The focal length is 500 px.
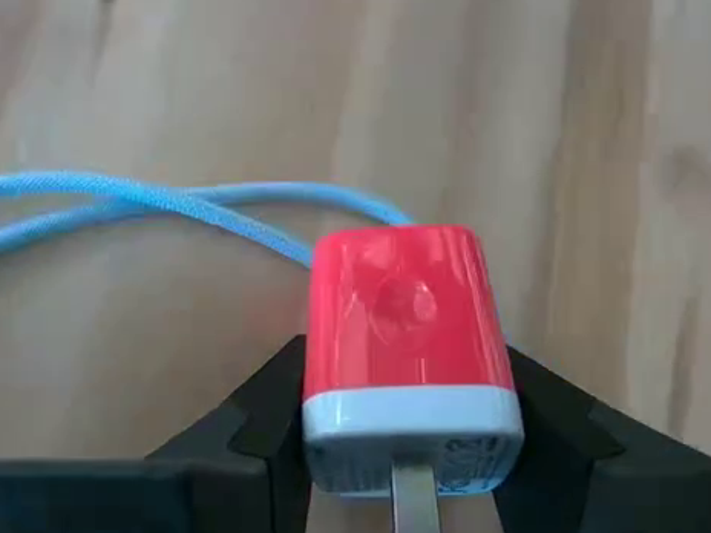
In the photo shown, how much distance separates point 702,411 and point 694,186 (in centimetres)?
5.9

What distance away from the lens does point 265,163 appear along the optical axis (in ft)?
0.342

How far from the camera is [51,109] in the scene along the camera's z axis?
9.4 centimetres

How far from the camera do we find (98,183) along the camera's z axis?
9.2cm

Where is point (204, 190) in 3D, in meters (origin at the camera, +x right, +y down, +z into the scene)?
(-0.031, -0.015, 0.100)

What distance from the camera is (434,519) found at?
0.070 metres

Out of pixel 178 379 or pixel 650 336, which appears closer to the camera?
pixel 178 379

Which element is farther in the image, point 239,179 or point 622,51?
point 622,51

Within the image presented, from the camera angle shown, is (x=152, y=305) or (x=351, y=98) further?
(x=351, y=98)

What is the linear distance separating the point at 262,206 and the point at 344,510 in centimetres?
6.4

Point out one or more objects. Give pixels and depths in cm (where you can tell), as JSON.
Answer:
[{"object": "light-blue cable", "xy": [81, 213]}, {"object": "red-and-white block", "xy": [409, 351], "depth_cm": 7.4}]

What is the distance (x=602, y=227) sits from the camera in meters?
0.125

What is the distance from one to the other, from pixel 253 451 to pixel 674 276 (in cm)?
12.0

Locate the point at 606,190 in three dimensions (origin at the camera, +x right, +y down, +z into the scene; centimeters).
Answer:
(6.3, -1.9, 12.7)

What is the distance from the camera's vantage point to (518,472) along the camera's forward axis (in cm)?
7.7

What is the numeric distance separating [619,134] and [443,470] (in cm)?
10.2

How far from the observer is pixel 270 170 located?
4.10 inches

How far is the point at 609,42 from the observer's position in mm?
133
